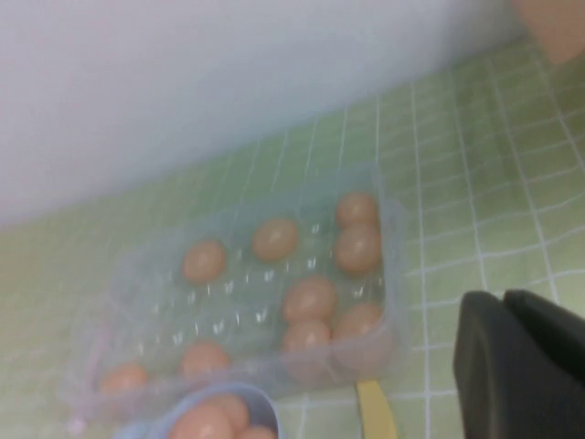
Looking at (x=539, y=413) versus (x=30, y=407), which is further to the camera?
(x=30, y=407)

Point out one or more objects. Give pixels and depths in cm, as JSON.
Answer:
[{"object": "box", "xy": [138, 284], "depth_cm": 65.2}]

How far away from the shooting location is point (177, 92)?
0.789m

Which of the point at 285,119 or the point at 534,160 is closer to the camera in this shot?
the point at 534,160

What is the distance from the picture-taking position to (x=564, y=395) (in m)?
0.071

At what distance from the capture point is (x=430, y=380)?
39.1 centimetres

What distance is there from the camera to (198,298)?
0.604 m

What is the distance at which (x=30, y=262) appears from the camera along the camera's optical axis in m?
0.949

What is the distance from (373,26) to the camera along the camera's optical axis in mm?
683

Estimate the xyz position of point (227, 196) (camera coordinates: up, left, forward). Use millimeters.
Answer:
(41, 79, 755)

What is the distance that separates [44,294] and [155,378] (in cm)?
36.4

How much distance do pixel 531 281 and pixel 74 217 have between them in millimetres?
821

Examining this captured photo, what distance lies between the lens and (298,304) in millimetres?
461

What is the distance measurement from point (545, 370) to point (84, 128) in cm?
87.2

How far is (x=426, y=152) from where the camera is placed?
58.9 centimetres

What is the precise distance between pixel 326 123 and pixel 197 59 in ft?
0.634

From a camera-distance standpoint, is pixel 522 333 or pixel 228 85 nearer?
pixel 522 333

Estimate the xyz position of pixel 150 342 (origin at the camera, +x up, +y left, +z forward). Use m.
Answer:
(-0.124, 0.143, 0.590)
